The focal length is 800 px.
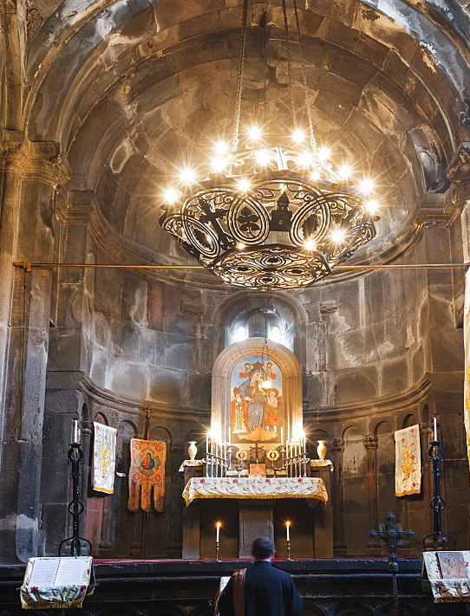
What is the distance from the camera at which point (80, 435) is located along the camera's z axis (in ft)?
40.0

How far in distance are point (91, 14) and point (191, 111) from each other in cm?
352

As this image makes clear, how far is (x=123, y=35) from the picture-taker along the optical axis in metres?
12.2

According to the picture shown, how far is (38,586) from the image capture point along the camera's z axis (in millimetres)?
7356

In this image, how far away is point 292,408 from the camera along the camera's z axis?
14.8 meters

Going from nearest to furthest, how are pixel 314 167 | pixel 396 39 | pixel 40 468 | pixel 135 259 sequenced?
pixel 314 167 → pixel 40 468 → pixel 396 39 → pixel 135 259

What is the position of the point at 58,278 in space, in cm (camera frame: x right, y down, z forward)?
(-258, -43, 1187)

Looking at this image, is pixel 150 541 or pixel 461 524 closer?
pixel 461 524

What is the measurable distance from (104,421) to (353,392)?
4.53 m

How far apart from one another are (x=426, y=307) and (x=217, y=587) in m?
6.03

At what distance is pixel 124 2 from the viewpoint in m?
11.9

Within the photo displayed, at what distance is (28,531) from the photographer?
9.75 m

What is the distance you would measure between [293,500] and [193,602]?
584 cm

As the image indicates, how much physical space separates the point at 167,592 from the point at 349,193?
4382 mm

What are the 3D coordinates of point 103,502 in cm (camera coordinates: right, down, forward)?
(-215, 320, 1315)

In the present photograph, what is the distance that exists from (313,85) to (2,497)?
8815mm

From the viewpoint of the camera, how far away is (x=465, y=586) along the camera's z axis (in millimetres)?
7370

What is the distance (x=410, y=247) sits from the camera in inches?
536

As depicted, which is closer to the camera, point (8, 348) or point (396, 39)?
point (8, 348)

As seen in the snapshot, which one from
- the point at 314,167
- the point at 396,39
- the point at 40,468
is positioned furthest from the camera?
the point at 396,39

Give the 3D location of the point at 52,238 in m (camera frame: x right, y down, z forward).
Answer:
(-2.50, -0.95, 11.14)

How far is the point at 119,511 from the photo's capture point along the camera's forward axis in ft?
44.5

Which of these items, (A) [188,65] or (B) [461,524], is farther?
(A) [188,65]
